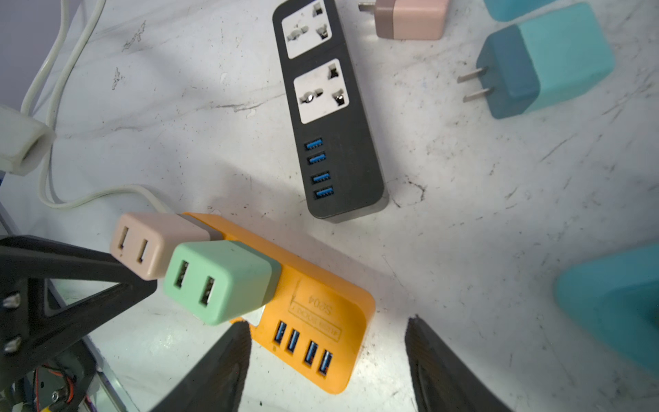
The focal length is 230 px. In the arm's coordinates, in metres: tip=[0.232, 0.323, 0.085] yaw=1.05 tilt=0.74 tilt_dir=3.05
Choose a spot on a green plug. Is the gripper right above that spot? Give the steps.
Green plug: pixel (220, 282)
Going straight down, the gripper lands at: (346, 308)
Gap right in the image ≈ -0.046 m
Gap up in the image ≈ 0.018 m
Image right, in the arm's axes = (cos(yaw), sin(yaw)) = (cos(1.05), sin(1.05)) = (0.498, 0.867)
Image up, in the arm's axes = (-sin(yaw), cos(yaw)) = (-0.867, 0.498)
Move = gap right · image right + gap up · image up = -0.046 · (0.498, 0.867) + 0.018 · (-0.867, 0.498) = (-0.039, -0.031) m
New position = tip + move = (0.232, 0.323) + (-0.039, -0.031) = (0.193, 0.292) m
Length of the move = √((-0.039)² + (-0.031)²) = 0.050 m
Lined up (within 0.02 m)? 0.050 ≥ 0.02, so no
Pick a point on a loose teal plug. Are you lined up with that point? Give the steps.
Loose teal plug: pixel (546, 60)
Going straight down, the gripper lands at: (346, 308)
Gap right in the image ≈ 0.106 m
Gap up in the image ≈ 0.119 m
Image right, in the arm's axes = (cos(yaw), sin(yaw)) = (cos(1.05), sin(1.05)) = (0.498, 0.867)
Image up, in the arm's axes = (-sin(yaw), cos(yaw)) = (-0.867, 0.498)
Move = gap right · image right + gap up · image up = 0.106 · (0.498, 0.867) + 0.119 · (-0.867, 0.498) = (-0.050, 0.151) m
New position = tip + move = (0.232, 0.323) + (-0.050, 0.151) = (0.182, 0.474) m
Length of the move = √((-0.050)² + 0.151²) = 0.159 m
Lined up (within 0.02 m)? 0.159 ≥ 0.02, so no
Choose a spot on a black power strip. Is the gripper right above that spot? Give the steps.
Black power strip: pixel (331, 106)
Going straight down, the gripper lands at: (346, 308)
Gap right in the image ≈ -0.007 m
Gap up in the image ≈ 0.115 m
Image right, in the arm's axes = (cos(yaw), sin(yaw)) = (cos(1.05), sin(1.05)) = (0.498, 0.867)
Image up, in the arm's axes = (-sin(yaw), cos(yaw)) = (-0.867, 0.498)
Move = gap right · image right + gap up · image up = -0.007 · (0.498, 0.867) + 0.115 · (-0.867, 0.498) = (-0.103, 0.051) m
New position = tip + move = (0.232, 0.323) + (-0.103, 0.051) = (0.129, 0.374) m
Length of the move = √((-0.103)² + 0.051²) = 0.115 m
Lined up (within 0.02 m)? 0.115 ≥ 0.02, so no
